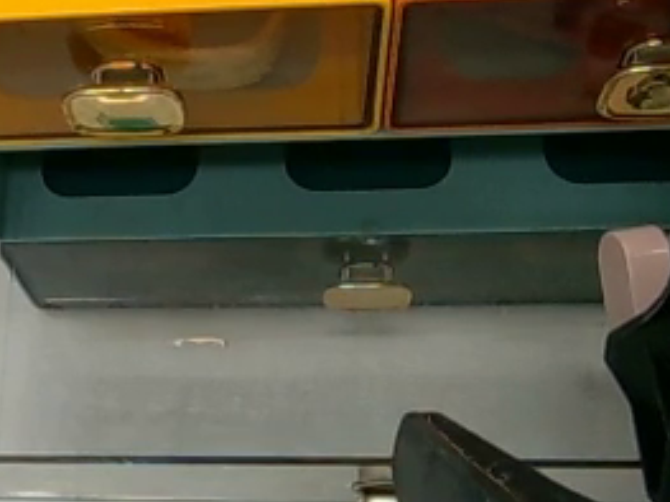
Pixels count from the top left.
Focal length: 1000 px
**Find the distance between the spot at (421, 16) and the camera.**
0.304 metres

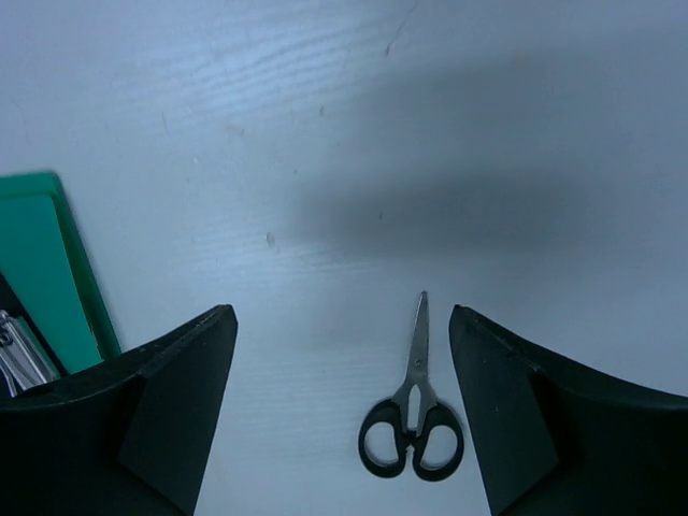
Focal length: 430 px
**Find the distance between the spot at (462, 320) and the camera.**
0.130 metres

